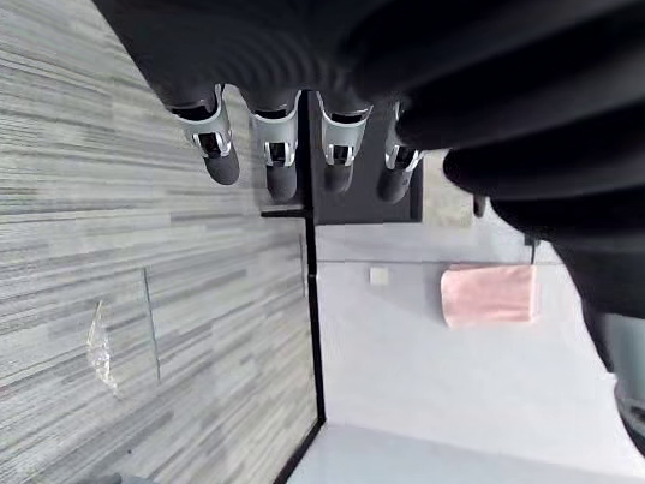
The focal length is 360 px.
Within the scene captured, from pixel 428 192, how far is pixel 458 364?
90.1 centimetres

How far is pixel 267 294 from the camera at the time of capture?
146.3cm

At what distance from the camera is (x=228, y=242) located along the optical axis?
48.85 inches

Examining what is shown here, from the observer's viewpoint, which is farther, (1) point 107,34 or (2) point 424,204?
(2) point 424,204

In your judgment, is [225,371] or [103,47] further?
[225,371]

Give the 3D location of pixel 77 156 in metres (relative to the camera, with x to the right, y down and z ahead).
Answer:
(-0.502, -0.175, 0.789)

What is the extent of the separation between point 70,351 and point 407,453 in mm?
1433

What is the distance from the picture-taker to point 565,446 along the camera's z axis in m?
1.48

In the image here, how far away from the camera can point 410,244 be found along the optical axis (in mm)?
1632

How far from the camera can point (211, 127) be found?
13.5cm

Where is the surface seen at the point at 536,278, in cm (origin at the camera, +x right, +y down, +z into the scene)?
(88.7, 15.1, 144.3)

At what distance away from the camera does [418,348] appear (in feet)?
5.50

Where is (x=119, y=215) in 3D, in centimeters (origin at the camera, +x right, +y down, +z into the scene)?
(-46.6, -6.1, 87.7)

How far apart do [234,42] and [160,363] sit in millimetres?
1055

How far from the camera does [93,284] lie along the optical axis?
32.33 inches

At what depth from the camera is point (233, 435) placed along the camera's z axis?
1.27 meters

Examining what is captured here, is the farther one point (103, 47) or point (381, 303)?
point (381, 303)

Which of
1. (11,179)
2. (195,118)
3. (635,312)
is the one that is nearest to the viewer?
(635,312)

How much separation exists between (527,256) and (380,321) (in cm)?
72.2

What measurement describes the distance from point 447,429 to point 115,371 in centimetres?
144.6

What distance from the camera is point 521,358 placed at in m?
1.51

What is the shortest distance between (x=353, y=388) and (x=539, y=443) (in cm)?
86.1

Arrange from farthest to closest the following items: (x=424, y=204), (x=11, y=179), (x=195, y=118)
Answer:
(x=424, y=204), (x=11, y=179), (x=195, y=118)
